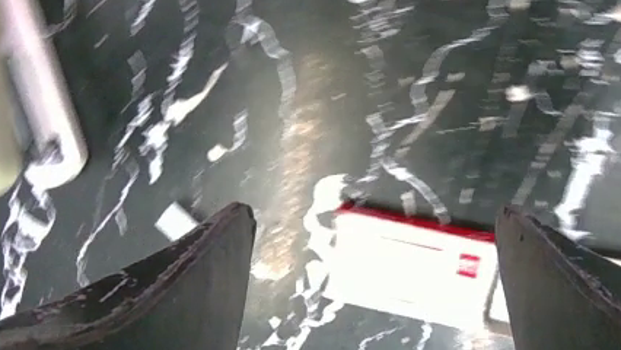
TCP to the stapler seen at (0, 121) along tool axis (cm):
7.6
the stapler lateral position vs fingertips (cm; count right as positive):
-15.5
